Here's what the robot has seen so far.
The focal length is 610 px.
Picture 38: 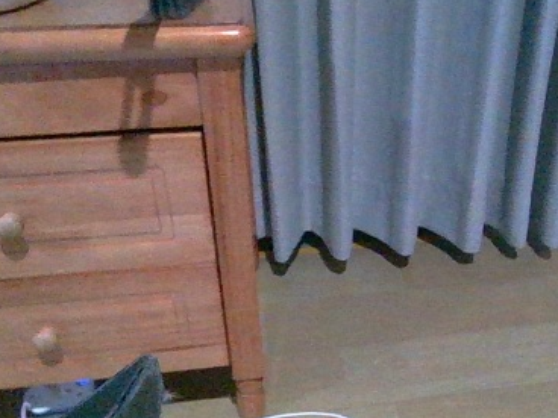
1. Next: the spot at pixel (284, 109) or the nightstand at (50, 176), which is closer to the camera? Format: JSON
{"estimate": "nightstand at (50, 176)"}
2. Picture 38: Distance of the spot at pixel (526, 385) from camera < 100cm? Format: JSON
{"estimate": true}
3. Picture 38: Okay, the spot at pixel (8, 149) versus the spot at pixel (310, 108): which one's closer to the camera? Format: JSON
{"estimate": "spot at pixel (8, 149)"}
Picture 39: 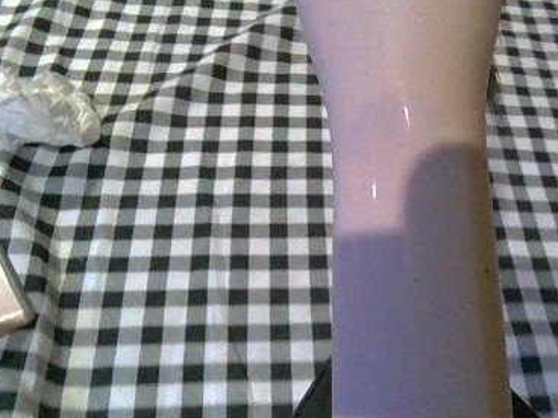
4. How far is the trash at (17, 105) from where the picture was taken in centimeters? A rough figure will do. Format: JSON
{"estimate_cm": 33}
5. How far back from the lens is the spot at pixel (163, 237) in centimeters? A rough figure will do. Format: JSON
{"estimate_cm": 33}
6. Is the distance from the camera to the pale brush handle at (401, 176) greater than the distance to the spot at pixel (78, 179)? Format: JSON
{"estimate": false}
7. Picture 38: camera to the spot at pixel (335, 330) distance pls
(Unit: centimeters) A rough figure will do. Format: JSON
{"estimate_cm": 99}
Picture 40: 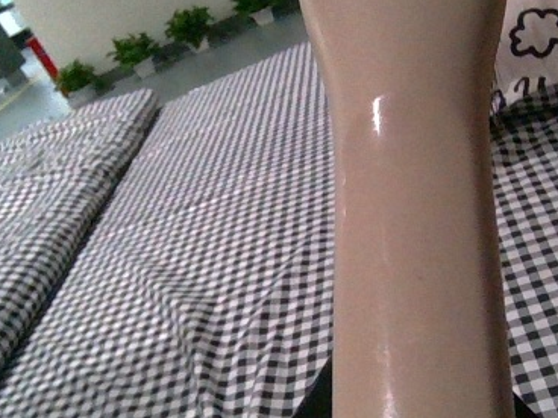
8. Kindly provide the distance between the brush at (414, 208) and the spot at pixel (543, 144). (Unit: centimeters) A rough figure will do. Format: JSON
{"estimate_cm": 71}
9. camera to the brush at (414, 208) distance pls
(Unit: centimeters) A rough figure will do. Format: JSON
{"estimate_cm": 8}
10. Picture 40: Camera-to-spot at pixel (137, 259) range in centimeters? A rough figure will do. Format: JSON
{"estimate_cm": 98}
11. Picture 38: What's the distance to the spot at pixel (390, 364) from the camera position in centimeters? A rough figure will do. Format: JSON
{"estimate_cm": 91}
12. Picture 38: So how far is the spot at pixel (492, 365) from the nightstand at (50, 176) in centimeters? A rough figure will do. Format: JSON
{"estimate_cm": 67}
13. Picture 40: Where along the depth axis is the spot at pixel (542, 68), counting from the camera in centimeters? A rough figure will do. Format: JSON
{"estimate_cm": 70}
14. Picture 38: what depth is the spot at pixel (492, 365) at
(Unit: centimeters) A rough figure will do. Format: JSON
{"estimate_cm": 89}
